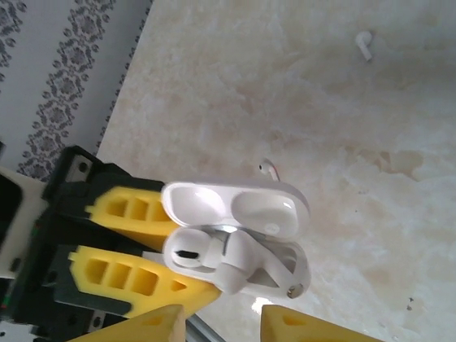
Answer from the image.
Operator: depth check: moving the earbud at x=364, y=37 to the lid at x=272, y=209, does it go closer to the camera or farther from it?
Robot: closer
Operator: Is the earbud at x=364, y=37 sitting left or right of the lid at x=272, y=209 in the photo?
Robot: right
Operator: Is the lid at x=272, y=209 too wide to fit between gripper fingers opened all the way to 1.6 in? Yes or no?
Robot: no
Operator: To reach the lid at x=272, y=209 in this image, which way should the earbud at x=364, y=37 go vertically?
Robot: down
